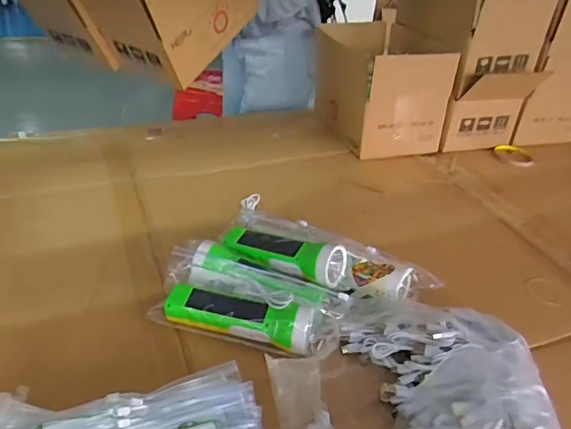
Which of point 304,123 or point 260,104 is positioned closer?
point 304,123

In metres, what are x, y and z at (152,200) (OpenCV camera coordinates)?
(-0.214, -0.022, 0.793)

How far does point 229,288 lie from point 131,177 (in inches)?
14.14

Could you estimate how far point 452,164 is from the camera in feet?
3.32

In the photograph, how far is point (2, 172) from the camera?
0.85m

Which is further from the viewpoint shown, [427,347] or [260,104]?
[260,104]

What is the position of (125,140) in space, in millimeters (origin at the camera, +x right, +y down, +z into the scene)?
(-326, -150, 1006)

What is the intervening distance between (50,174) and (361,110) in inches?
22.59

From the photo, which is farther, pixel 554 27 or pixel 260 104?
pixel 260 104

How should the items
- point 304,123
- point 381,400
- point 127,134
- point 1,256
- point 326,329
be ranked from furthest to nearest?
point 304,123
point 127,134
point 1,256
point 326,329
point 381,400

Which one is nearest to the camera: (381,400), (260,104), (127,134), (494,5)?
(381,400)

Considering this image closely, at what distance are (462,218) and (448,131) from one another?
225 millimetres

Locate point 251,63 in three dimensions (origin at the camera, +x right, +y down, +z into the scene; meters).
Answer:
(-0.091, -0.409, 1.336)

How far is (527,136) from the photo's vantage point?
113.1 centimetres

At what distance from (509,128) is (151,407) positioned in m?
0.97

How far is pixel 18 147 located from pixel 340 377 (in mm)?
784

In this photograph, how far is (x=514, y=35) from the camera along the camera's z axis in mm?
947

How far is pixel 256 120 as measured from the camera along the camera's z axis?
1.20 metres

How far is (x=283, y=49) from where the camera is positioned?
4.166 feet

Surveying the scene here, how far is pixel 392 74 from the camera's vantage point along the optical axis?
0.89m

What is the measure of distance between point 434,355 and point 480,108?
0.67 meters

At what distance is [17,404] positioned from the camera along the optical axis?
44.9 cm

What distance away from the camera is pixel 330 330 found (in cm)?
57.7
